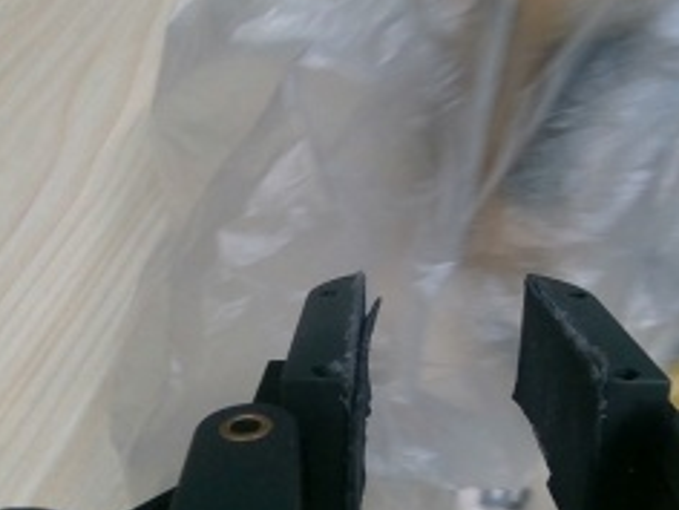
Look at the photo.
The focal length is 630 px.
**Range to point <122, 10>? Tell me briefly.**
About 0.309 m from the camera.

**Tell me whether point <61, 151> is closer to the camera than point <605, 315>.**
No.

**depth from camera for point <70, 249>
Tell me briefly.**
It's 0.242 m away.

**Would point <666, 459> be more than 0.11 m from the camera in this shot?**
No.

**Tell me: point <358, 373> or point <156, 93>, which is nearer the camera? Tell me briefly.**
Closer: point <358, 373>

